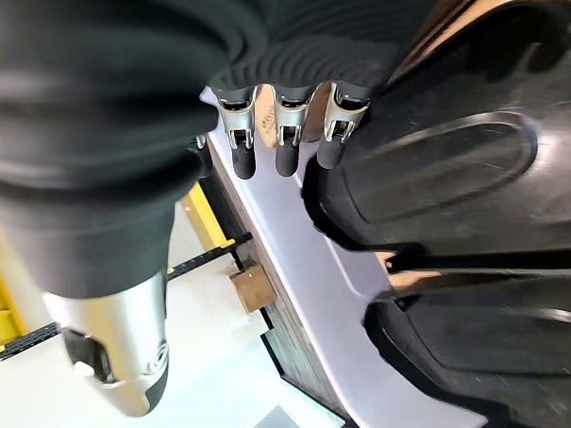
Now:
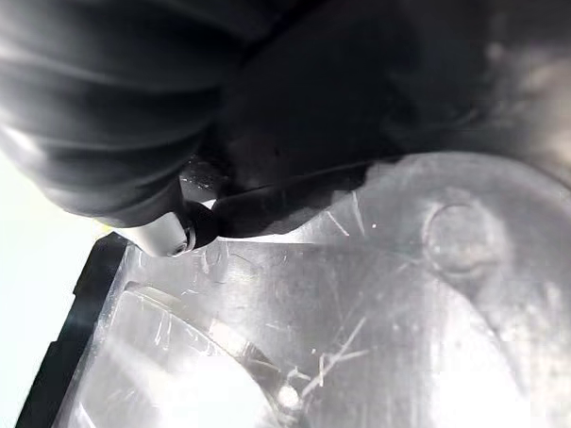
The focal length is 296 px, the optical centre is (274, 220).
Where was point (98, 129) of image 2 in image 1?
moved
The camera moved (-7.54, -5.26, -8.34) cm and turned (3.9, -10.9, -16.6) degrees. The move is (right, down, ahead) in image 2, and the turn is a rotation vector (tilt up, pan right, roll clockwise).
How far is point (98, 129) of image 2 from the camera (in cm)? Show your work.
Match in image 1: it moved, so can't triangulate
Estimated depth ~ 7.1 cm
